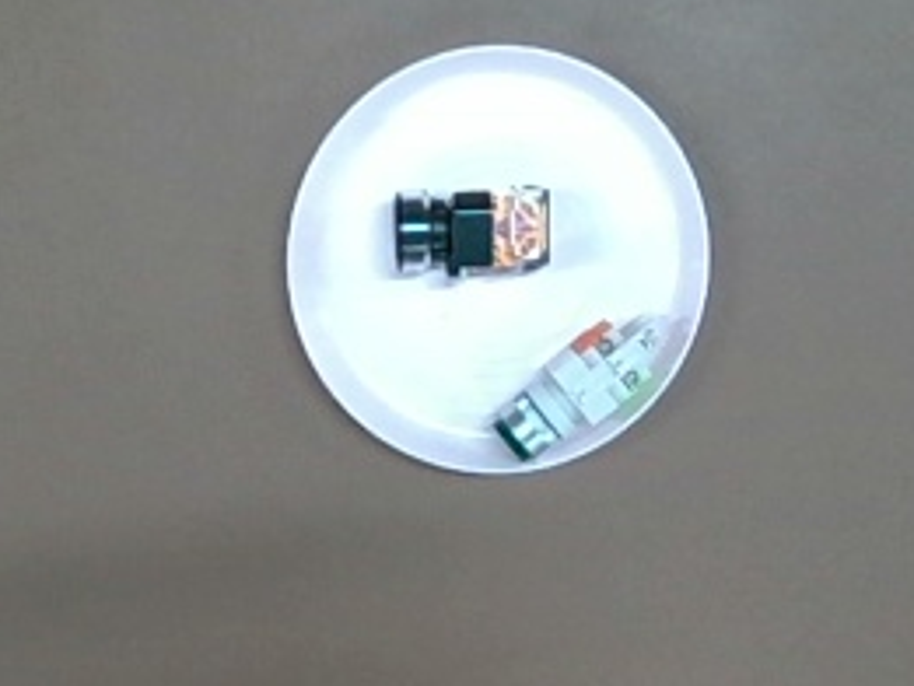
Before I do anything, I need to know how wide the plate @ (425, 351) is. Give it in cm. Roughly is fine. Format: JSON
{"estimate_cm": 18}
